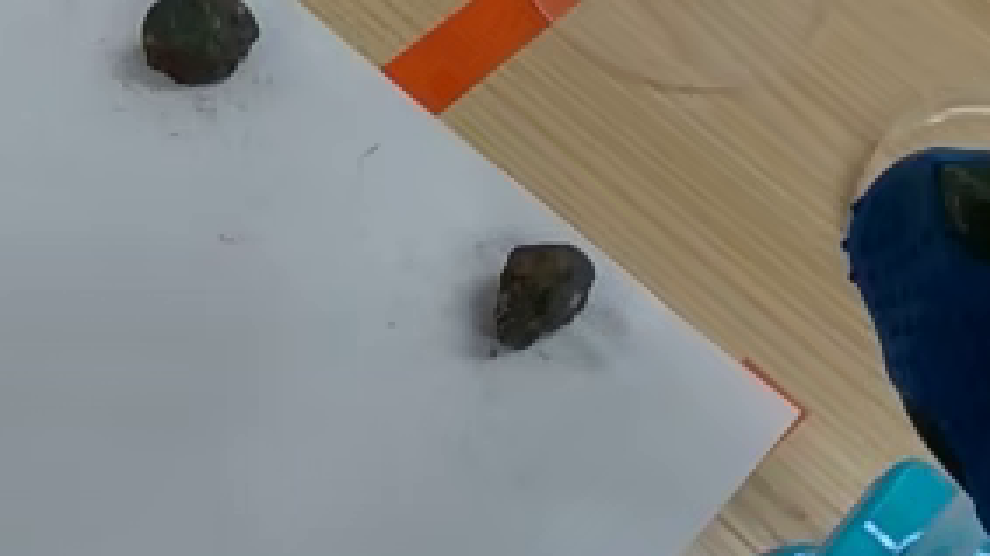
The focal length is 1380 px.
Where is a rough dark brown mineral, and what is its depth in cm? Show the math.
Location: (197, 29)
Endpoints: (163, 2), (232, 71)
Span in pixels = √((232 - 163)² + (71 - 2)²) = 98 px
True span ≈ 2.4 cm
Depth = focal length × true span / span in pixels = 1380 × 2.4 / 98 = 33.8 cm
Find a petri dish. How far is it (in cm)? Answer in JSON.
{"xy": [659, 29], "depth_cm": 37.7}
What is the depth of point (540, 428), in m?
0.305
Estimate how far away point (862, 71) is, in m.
0.379
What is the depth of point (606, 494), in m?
0.299
